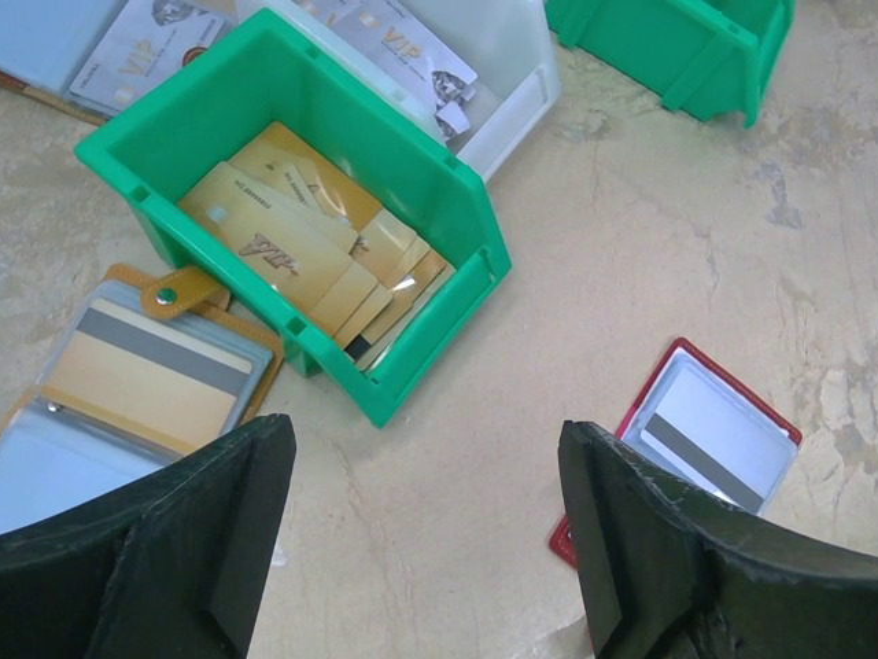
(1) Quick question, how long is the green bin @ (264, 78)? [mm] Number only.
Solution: 183
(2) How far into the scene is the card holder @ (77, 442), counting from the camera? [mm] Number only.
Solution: 281
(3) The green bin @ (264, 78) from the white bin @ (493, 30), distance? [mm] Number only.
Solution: 150
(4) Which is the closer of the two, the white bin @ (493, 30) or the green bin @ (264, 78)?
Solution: green bin
